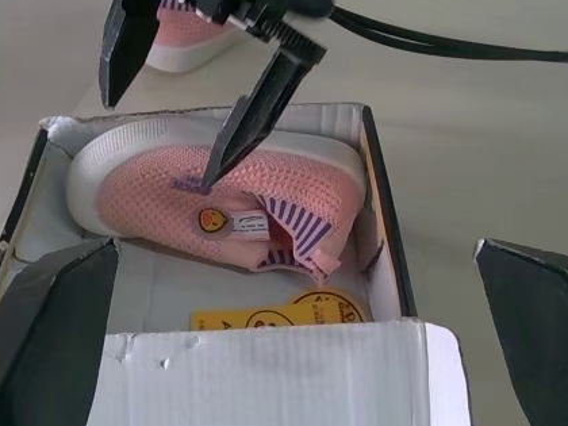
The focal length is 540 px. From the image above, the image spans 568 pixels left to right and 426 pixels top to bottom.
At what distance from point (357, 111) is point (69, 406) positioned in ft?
0.756

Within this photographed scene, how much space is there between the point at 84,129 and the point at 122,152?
1.09 inches

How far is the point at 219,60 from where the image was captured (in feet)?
1.336

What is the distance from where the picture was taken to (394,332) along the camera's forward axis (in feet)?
0.658

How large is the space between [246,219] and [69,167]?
10.1 centimetres

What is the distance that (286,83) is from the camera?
21.9cm

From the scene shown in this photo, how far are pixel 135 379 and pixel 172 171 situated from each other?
112 millimetres

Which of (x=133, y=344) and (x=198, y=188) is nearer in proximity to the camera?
(x=133, y=344)

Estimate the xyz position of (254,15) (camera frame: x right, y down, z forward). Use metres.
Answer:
(-0.011, -0.071, 0.193)

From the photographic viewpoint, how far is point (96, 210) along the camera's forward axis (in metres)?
0.277

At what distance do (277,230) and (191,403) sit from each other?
112 mm

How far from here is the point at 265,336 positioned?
0.205m

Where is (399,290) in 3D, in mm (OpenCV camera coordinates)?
(48, 32, 222)

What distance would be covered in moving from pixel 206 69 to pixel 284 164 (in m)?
0.164

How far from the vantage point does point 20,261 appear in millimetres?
253

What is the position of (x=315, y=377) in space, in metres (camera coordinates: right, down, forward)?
(0.012, 0.063, 0.201)

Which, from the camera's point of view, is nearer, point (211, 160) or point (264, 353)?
point (264, 353)

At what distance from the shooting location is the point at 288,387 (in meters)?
0.201

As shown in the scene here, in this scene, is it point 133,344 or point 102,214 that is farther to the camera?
point 102,214

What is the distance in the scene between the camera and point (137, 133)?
270 mm

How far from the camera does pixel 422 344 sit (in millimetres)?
197
